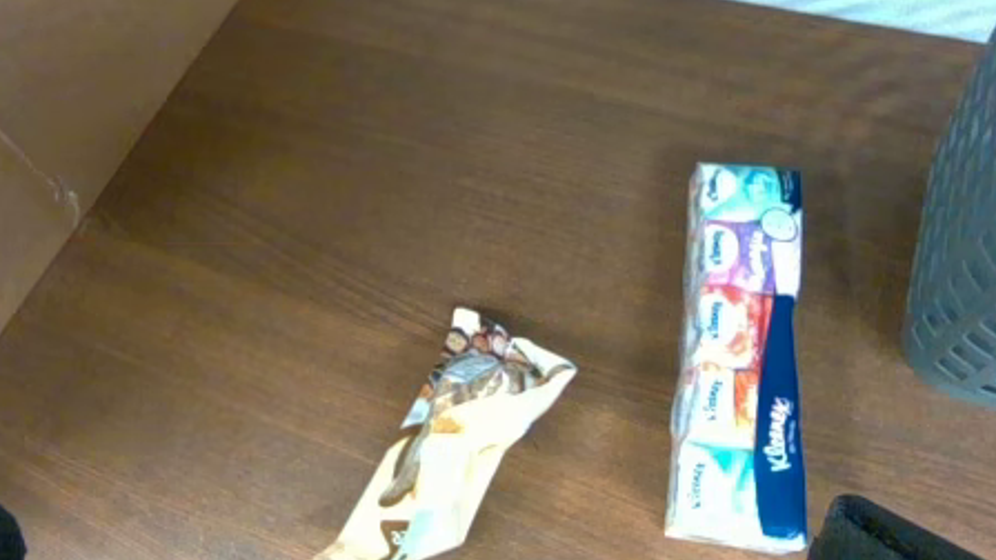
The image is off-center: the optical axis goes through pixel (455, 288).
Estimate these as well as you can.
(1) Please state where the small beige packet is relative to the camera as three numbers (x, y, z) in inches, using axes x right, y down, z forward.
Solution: (1.1, 2.3, 18.9)
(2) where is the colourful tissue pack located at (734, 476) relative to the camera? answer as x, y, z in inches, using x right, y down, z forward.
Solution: (6.6, 4.4, 17.0)
